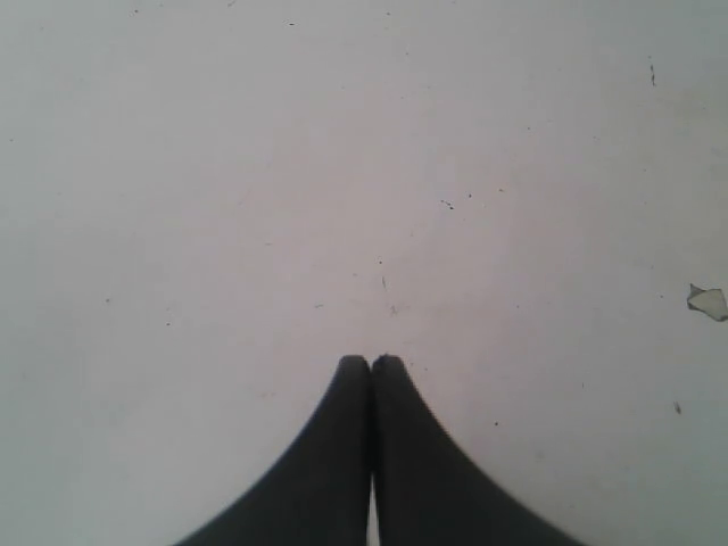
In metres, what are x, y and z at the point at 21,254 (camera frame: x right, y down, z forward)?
(-0.167, 0.003, 0.278)

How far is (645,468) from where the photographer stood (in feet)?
0.789

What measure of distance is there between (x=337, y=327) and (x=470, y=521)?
207mm

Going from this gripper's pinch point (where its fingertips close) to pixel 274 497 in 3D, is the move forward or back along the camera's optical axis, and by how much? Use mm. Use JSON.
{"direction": "back", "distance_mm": 51}

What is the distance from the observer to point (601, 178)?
357 millimetres

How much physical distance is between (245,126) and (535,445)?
246mm

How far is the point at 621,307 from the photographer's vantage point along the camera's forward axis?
29.3cm

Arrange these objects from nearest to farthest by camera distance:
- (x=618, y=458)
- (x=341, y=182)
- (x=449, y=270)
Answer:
(x=618, y=458)
(x=449, y=270)
(x=341, y=182)

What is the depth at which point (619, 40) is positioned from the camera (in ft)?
1.552

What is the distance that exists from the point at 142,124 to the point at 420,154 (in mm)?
173

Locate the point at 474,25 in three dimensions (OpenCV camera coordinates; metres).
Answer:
(0.093, -0.183, 0.465)

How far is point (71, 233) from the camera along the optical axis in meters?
0.289

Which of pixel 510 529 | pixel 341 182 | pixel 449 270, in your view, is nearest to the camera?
pixel 510 529

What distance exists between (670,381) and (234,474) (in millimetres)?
203

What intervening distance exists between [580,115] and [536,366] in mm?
213

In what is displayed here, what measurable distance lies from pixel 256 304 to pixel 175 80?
7.47 inches

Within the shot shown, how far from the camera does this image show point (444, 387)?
0.835 ft

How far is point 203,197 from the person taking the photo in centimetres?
31.3

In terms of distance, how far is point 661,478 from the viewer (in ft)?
0.781

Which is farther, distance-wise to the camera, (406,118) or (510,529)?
(406,118)

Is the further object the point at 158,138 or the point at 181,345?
the point at 158,138

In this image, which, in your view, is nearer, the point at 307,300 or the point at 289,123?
the point at 307,300

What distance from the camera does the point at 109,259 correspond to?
0.921 ft

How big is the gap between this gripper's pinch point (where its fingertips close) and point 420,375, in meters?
0.142

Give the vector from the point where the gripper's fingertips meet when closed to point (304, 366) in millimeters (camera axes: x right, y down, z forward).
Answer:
(-28, 22, 134)

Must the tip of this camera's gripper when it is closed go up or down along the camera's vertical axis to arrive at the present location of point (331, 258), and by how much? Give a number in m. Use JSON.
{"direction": "up", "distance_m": 0.026}

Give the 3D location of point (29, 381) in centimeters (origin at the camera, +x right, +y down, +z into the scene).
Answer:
(-14.0, 5.6, 23.7)
